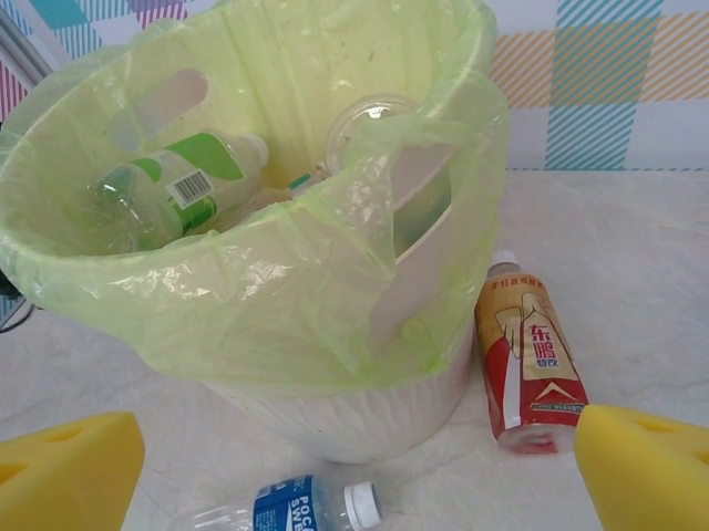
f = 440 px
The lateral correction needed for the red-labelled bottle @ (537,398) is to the right.
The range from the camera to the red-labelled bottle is 0.311 m.
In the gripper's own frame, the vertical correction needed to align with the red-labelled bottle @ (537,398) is 0.150 m down.
